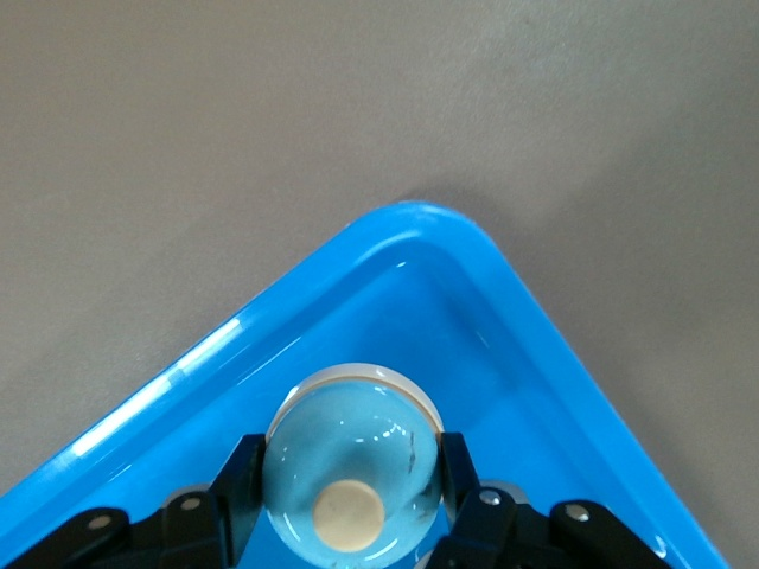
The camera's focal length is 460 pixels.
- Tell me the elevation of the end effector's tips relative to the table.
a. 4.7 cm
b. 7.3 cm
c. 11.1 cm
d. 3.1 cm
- a
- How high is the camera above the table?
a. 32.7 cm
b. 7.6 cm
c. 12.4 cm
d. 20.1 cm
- d
